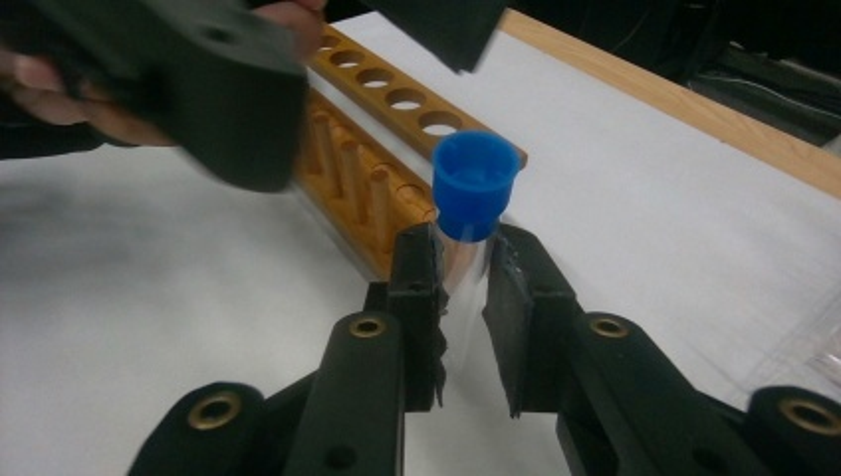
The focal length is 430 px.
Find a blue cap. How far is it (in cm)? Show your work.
Pixel: (475, 155)
Edge pixels: (476, 131), (476, 240)
Span in pixels = 240 - 131 = 109 px
Actual span ≈ 1.9 cm
Distance = focal length · actual span / span in pixels = 430 · 1.9 / 109 = 7.5 cm
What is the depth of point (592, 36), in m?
1.41
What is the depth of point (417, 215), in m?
0.28
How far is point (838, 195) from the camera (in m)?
0.34
